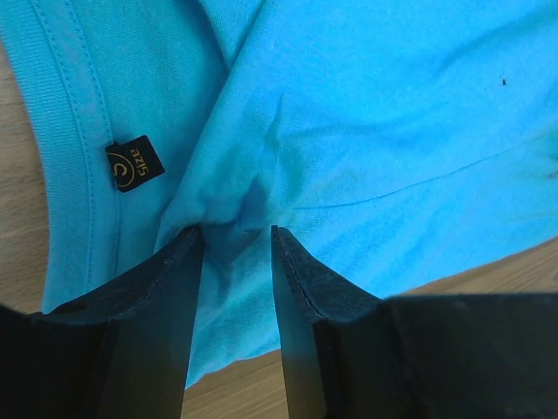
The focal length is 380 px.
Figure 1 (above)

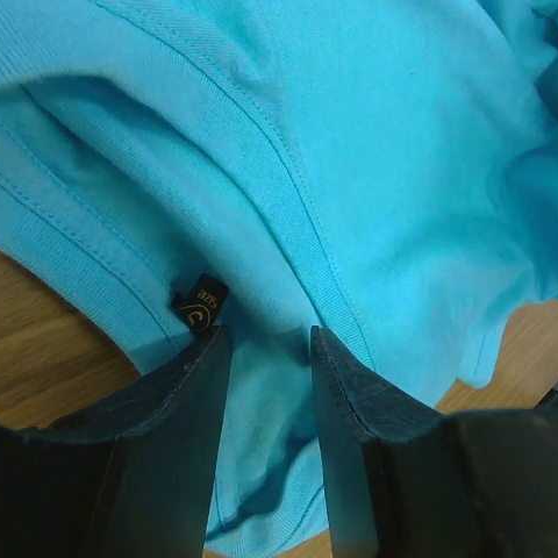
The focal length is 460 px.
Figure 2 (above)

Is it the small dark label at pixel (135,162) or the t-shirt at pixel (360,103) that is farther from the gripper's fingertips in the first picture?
The t-shirt
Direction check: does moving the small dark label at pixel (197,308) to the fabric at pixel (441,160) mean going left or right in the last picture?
Right
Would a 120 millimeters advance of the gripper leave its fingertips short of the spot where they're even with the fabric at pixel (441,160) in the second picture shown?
No
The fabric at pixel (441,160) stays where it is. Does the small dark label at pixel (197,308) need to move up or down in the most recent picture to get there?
Up
